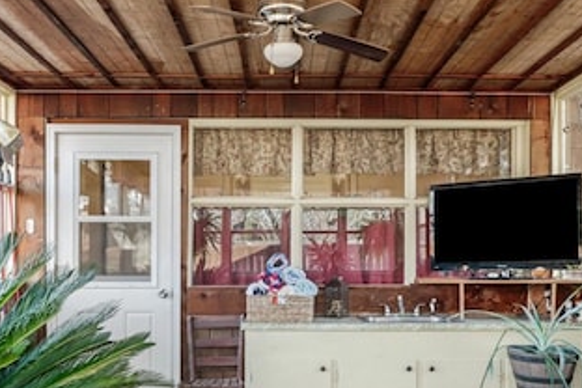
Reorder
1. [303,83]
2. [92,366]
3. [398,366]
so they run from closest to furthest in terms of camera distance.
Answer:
[92,366] < [398,366] < [303,83]

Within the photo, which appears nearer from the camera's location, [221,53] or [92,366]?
[92,366]

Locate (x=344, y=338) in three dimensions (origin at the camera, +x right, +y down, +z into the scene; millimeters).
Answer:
(318, 869, 3696)

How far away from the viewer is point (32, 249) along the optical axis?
4.47m

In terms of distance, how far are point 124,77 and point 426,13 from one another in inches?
82.1

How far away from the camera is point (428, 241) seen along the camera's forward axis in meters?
4.46

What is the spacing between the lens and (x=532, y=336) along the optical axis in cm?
353

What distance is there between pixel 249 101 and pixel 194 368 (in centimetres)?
190

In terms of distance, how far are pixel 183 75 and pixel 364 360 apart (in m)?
2.18

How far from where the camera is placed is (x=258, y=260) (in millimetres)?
4502

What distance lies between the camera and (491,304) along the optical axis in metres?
4.26

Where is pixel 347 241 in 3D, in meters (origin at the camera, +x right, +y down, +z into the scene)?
(0.41, 0.35, 4.51)

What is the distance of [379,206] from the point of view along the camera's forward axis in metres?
4.53

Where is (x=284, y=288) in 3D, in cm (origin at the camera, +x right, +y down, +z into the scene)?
(-4, 59, 385)

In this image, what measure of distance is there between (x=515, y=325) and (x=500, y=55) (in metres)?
1.60

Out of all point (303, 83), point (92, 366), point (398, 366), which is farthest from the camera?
point (303, 83)

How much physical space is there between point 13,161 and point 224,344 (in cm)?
193

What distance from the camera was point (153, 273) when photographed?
447 centimetres

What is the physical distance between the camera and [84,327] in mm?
2324

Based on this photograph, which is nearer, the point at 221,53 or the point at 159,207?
the point at 221,53

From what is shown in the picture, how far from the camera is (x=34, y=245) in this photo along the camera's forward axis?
4.48 m

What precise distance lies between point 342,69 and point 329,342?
172 centimetres

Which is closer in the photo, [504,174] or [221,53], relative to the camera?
[221,53]
